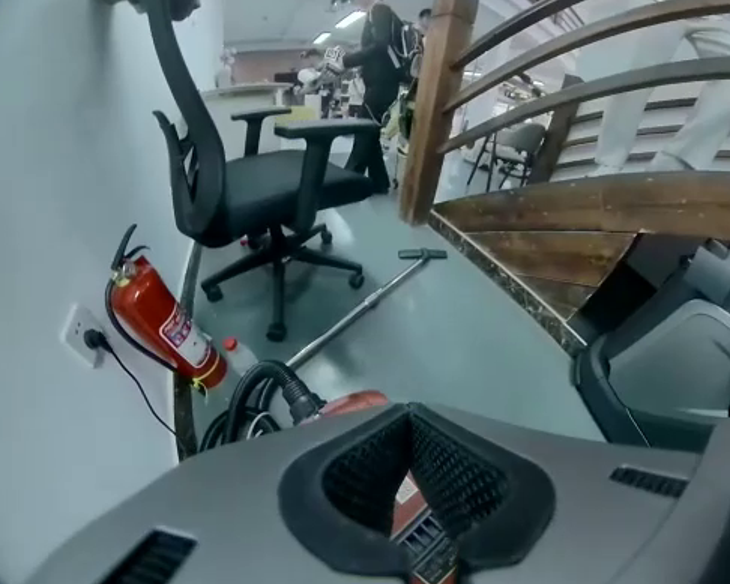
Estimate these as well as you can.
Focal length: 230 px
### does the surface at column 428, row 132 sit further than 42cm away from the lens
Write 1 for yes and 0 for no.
1

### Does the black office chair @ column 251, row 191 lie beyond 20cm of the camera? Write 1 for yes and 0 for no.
1

